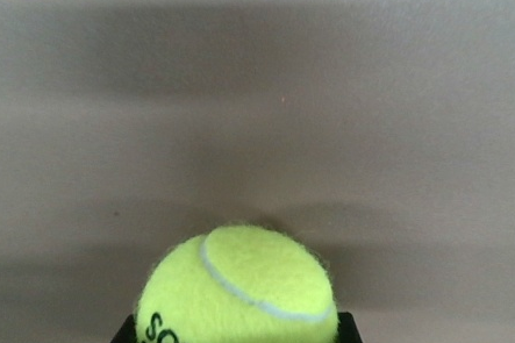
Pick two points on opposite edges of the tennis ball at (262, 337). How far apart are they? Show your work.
Real span ≈ 5.7 cm
Edges: (137, 337), (335, 337)
Span in pixels = 335 - 137 = 198 px
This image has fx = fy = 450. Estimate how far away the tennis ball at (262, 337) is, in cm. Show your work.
Depth = focal length × real span / span in pixels = 450 × 5.7 / 198 = 13.0 cm
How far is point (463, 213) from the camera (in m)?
0.165
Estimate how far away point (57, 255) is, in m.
0.180
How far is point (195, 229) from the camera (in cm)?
17.3
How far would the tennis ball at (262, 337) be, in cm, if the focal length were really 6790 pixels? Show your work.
Depth = focal length × real span / span in pixels = 6790 × 5.7 / 198 = 195.5 cm
